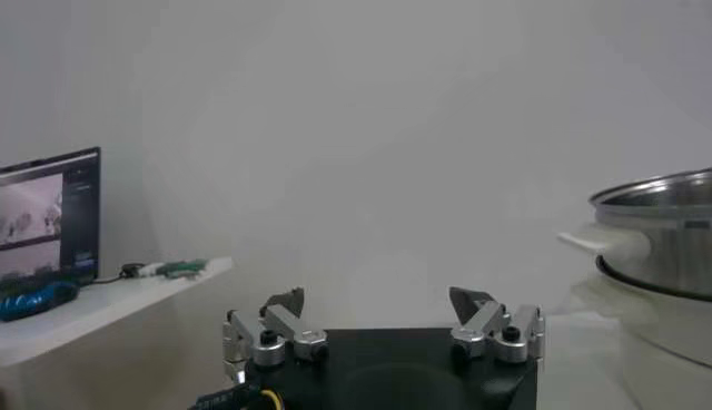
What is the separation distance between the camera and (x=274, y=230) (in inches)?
27.78

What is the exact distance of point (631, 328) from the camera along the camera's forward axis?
34.4 cm

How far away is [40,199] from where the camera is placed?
67.6 centimetres

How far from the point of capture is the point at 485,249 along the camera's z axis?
64.3 cm

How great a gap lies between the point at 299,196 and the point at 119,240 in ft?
1.337

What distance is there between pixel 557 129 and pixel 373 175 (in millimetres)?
318

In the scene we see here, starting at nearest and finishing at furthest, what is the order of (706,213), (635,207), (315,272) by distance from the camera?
(706,213)
(635,207)
(315,272)

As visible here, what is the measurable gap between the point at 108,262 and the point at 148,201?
0.168m

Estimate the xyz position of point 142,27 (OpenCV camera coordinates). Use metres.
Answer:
(-0.421, -0.362, 0.718)

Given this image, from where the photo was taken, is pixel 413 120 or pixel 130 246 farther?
pixel 130 246

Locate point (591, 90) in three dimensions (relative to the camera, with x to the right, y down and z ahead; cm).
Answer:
(38.3, -19.5, 59.2)

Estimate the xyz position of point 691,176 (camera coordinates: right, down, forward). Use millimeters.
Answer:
(405, -41, 439)

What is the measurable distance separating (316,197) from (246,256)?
0.186m

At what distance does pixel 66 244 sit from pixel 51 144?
27.2cm

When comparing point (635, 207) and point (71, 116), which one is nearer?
point (635, 207)

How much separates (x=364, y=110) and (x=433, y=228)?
0.800 feet

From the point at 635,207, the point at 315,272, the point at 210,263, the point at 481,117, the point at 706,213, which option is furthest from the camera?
the point at 315,272

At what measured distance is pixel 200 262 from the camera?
556mm

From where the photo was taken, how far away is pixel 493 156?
627mm

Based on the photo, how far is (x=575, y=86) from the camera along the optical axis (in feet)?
1.954

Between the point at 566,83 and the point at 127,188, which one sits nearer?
the point at 566,83

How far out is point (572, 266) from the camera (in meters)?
0.620

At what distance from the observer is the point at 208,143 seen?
71.3 cm
